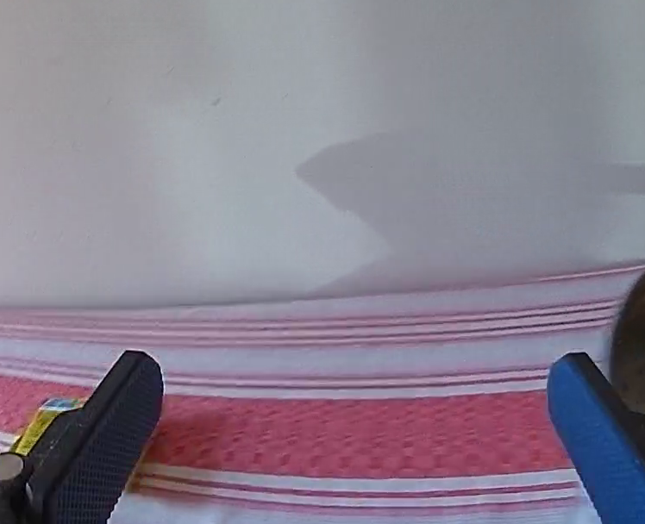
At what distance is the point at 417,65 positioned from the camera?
311 millimetres

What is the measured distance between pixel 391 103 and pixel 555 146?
111 millimetres

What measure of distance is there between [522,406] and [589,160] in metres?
0.178

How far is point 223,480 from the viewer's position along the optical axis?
0.223 m

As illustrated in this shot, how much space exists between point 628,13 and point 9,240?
0.554 meters

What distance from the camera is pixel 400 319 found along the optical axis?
31.4cm

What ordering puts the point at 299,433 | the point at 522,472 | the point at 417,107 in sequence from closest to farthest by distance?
the point at 522,472
the point at 299,433
the point at 417,107

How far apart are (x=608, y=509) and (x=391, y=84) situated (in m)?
0.291

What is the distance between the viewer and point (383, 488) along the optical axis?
0.679ft

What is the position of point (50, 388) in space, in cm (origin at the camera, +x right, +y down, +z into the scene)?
(-17.3, 8.4, 30.3)

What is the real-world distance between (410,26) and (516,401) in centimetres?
22.3

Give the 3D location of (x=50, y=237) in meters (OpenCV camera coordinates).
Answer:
(-0.250, -0.017, 0.445)

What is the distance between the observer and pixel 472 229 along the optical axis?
1.164 ft

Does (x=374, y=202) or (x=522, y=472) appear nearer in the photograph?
(x=522, y=472)

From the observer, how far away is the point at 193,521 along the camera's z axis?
204 mm

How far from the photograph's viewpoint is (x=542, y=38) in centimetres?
28.5

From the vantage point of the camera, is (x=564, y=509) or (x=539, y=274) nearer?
(x=564, y=509)

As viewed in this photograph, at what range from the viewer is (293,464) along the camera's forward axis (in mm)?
227

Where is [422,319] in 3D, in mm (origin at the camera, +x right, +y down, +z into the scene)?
(58, 34, 310)

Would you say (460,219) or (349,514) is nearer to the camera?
(349,514)

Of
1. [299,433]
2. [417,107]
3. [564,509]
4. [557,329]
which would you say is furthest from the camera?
[417,107]

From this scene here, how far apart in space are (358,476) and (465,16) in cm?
26.0

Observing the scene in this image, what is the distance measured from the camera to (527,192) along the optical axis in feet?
1.096
